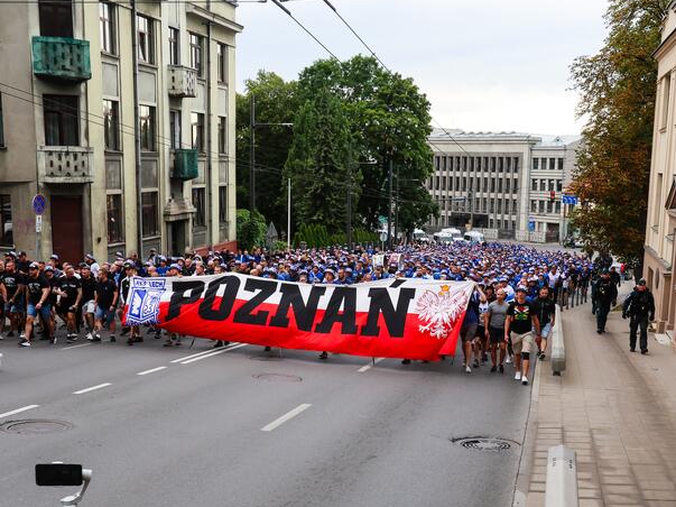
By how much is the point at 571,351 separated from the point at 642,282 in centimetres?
286

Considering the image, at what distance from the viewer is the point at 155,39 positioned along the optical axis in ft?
104

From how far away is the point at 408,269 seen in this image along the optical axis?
84.0 feet

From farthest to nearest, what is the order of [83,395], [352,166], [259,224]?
[352,166] → [259,224] → [83,395]

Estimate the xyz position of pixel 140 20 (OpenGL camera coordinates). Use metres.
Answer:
(-7.96, 9.38, -30.82)

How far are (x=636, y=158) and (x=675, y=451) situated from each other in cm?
2639

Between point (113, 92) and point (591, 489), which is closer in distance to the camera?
point (591, 489)

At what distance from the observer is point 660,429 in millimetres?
10836

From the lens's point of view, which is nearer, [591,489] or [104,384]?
[591,489]

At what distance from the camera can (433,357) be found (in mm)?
15312

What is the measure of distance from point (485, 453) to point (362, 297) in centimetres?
652

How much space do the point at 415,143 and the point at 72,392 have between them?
54.0 metres

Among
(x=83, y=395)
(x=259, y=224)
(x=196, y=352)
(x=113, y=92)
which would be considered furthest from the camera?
(x=259, y=224)

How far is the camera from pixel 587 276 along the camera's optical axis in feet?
136

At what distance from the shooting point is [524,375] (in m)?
14.3

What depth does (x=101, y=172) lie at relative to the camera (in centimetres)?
2839

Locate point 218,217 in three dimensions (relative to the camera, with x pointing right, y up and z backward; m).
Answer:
(-6.21, 1.89, -39.69)

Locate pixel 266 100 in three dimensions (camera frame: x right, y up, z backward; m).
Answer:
(-6.56, 13.99, -70.11)

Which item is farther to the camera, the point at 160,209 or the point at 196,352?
the point at 160,209

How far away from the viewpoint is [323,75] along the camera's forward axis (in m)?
66.3

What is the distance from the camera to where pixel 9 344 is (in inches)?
644

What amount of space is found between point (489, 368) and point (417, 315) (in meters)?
1.88

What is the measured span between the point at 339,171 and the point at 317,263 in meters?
30.8
